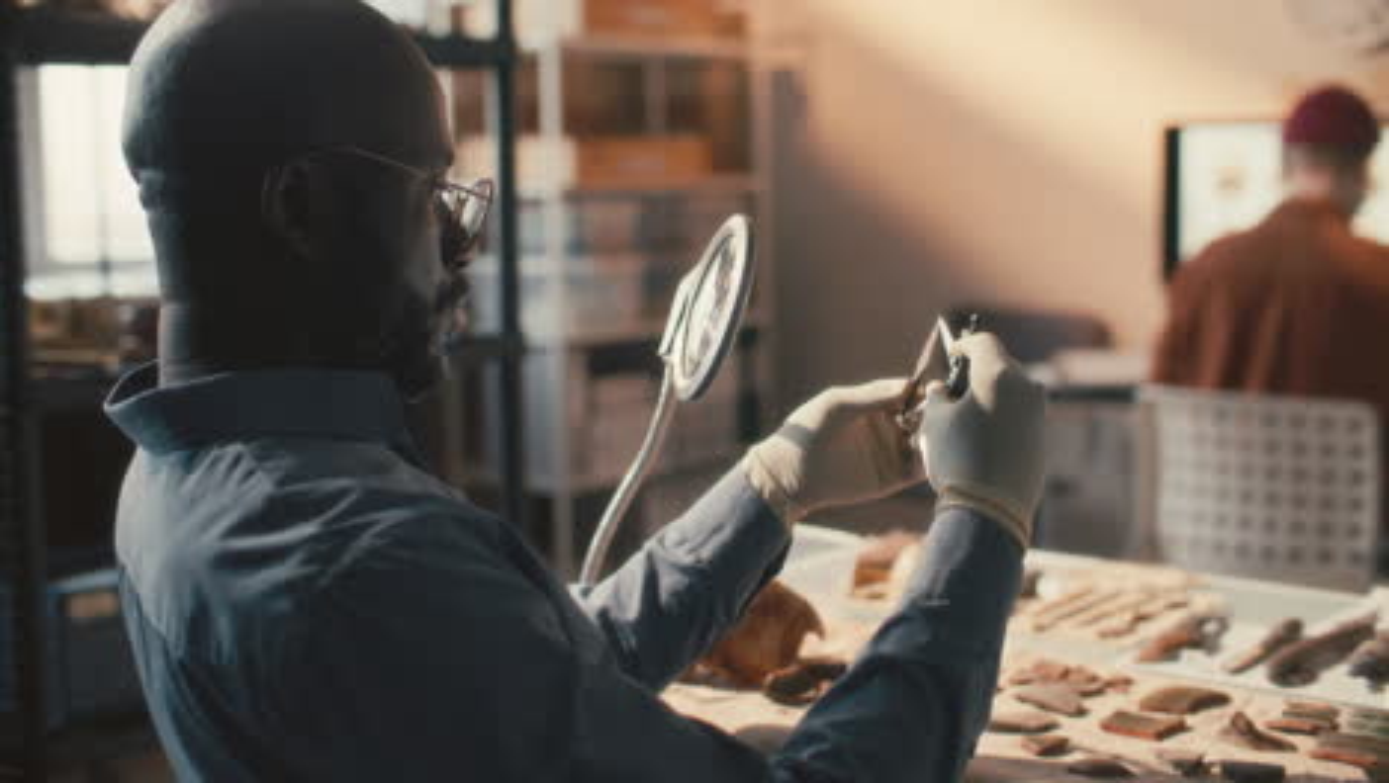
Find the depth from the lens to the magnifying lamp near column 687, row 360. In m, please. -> 1.788 m
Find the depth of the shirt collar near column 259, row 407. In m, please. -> 1.451 m
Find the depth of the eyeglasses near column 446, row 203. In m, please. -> 1.558 m
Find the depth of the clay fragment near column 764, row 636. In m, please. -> 1.936 m
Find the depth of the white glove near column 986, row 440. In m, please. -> 1.560 m
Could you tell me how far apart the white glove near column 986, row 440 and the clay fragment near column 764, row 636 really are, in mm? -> 427 mm
